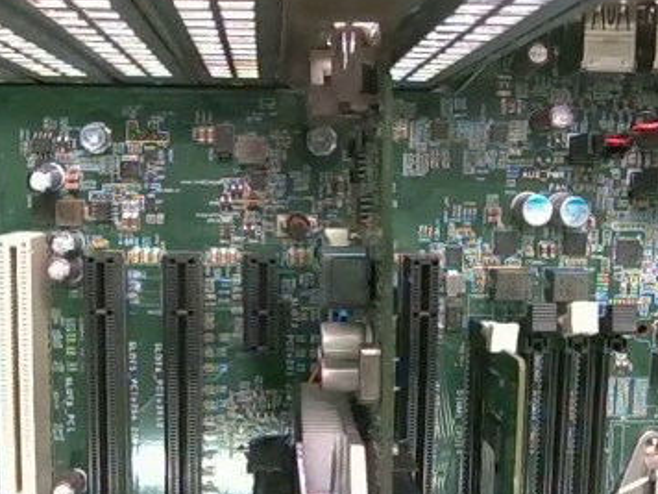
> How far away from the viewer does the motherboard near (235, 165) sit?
The motherboard near (235, 165) sits 7.5 in from the camera.
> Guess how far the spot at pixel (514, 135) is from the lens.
From where the picture was taken, the spot at pixel (514, 135) is about 7.7 in away.
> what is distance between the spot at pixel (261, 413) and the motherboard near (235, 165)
Going straight from the spot at pixel (261, 413) to the motherboard near (235, 165) covers 2.6 in.
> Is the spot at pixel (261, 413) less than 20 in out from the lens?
Yes.
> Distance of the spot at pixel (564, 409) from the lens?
Judging by eye, the spot at pixel (564, 409) is 7.9 in from the camera.
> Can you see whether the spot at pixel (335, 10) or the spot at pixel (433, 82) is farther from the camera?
Between the spot at pixel (433, 82) and the spot at pixel (335, 10), the one that lies farther from the camera is the spot at pixel (433, 82).
